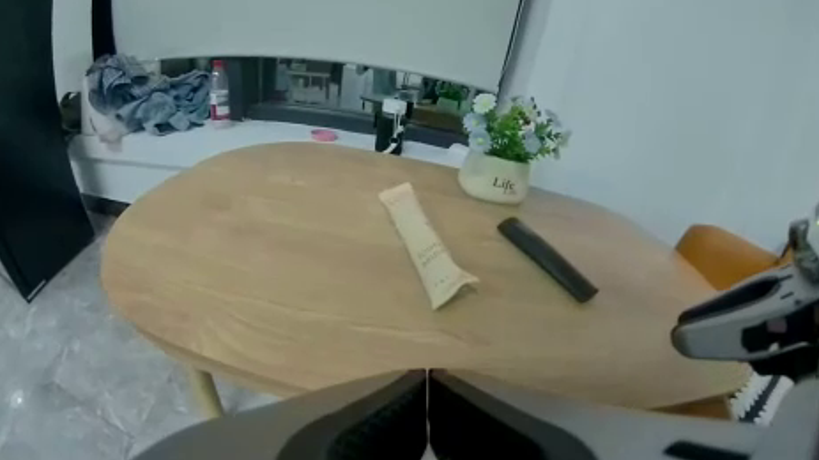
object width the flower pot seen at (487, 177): 7.4 cm
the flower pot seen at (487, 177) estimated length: 12.3 cm
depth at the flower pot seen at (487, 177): 43.0 cm
